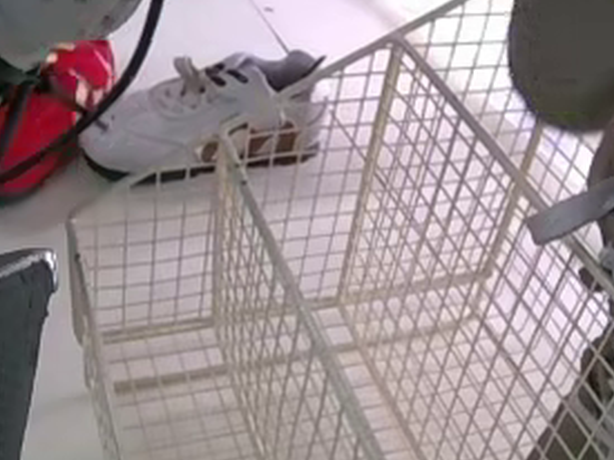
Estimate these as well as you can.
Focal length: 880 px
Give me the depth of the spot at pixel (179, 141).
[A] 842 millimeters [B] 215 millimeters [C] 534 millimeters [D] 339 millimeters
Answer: C
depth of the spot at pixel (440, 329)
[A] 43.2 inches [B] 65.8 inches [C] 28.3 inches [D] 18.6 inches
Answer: D
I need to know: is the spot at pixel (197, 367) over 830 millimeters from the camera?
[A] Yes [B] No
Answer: B
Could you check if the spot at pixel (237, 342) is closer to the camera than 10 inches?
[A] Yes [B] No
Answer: B
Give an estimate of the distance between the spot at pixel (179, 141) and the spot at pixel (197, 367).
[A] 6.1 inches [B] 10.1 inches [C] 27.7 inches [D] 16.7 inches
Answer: A
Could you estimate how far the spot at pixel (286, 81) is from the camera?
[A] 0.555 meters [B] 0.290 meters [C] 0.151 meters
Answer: A
